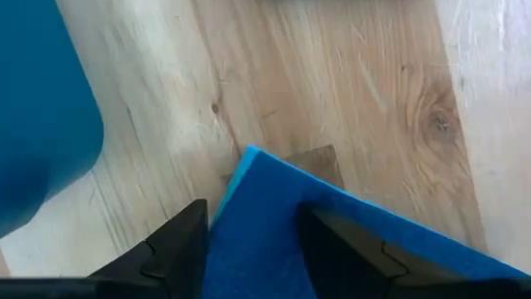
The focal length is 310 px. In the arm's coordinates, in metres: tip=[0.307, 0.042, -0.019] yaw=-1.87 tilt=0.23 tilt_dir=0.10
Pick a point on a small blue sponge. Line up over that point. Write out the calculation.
Small blue sponge: pixel (265, 193)
Spot straight below the gripper: (257, 215)
Error right in the picture ≈ 0.002 m
Error up in the picture ≈ 0.010 m
Picture right, in the arm's axes = (cos(yaw), sin(yaw)) = (cos(-1.87), sin(-1.87)) = (-0.295, -0.956)
Picture up, in the arm's axes = (-sin(yaw), cos(yaw)) = (0.956, -0.295)
Move = error right × picture right + error up × picture up = 0.002 × (-0.295, -0.956) + 0.010 × (0.956, -0.295) = (0.009, -0.005) m
Target = tip + move = (0.307, 0.042) + (0.009, -0.005) = (0.316, 0.037) m
Distance to move = √(0.009² + (-0.005)²) = 0.010 m
Lined up already (within 0.02 m)? 0.010 < 0.02, so yes
